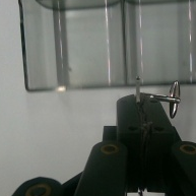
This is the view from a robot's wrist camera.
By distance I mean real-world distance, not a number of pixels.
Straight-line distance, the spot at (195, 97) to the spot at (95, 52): 0.086 m.
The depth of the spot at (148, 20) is 0.167 m.
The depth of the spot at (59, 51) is 0.180 m.
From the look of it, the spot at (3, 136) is 0.193 m from the camera.
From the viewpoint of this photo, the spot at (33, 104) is 0.187 m away.
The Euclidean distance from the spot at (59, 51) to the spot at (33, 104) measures 0.048 m.
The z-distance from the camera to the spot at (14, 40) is 0.185 m.
